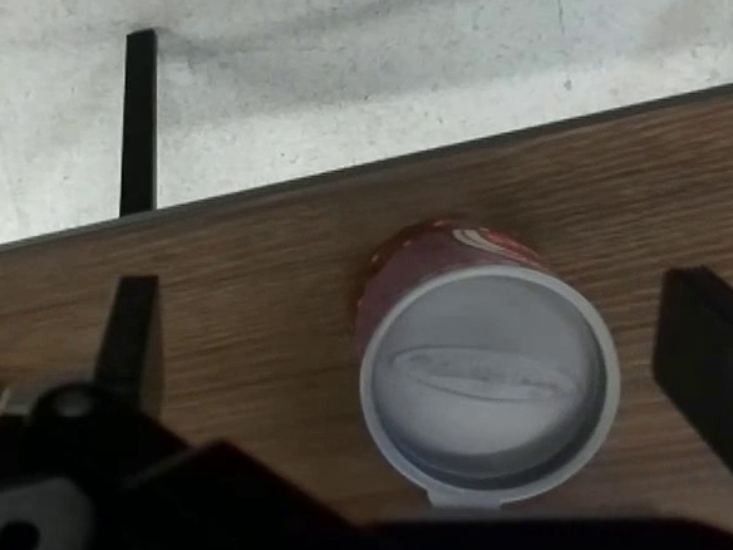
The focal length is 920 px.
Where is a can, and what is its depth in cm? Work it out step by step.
Position in the image: (488, 382)
Opposite edges: (391, 465), (557, 278)
Size in the image = sqrt((557 - 391)**2 + (465 - 278)**2) = 250 px
Physical size ~ 6.5 cm
Distance = focal length * physical size / size in the image = 920 * 6.5 / 250 = 23.9 cm
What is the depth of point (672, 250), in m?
0.291
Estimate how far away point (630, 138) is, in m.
0.287
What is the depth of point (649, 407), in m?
0.302
